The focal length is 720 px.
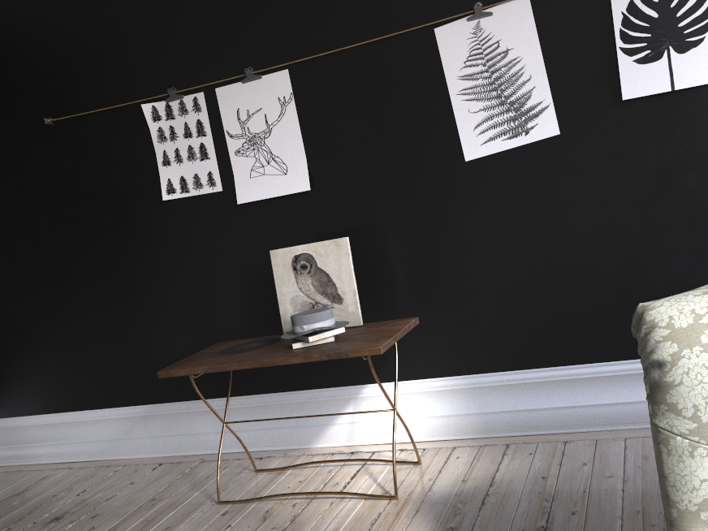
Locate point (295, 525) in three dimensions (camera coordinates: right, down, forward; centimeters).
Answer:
(-25, 113, 312)

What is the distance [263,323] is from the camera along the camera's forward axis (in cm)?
410

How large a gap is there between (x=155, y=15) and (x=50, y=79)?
2.76 ft

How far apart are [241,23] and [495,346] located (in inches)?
85.1

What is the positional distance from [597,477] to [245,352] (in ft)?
5.47

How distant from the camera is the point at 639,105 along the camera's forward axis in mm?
3212

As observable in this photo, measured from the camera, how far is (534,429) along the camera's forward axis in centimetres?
359

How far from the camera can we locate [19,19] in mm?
4387

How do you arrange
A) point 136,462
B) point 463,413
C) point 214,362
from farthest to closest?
point 136,462, point 463,413, point 214,362

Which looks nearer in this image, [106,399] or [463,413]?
[463,413]

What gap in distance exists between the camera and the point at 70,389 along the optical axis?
186 inches

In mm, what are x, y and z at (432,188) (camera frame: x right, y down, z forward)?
(395, -386, 3620)

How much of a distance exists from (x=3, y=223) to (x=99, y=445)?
5.12ft

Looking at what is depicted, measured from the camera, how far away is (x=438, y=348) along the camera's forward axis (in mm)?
3745

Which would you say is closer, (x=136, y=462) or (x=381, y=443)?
(x=381, y=443)

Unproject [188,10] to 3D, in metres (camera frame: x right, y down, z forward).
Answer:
(-0.90, -1.39, 3.96)

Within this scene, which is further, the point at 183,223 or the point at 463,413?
the point at 183,223

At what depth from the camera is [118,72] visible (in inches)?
165

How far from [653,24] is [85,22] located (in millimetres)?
3088

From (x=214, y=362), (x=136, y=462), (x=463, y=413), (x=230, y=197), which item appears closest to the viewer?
(x=214, y=362)

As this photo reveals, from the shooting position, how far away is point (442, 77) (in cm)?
351

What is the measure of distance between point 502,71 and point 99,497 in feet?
10.1

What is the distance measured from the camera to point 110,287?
446 centimetres
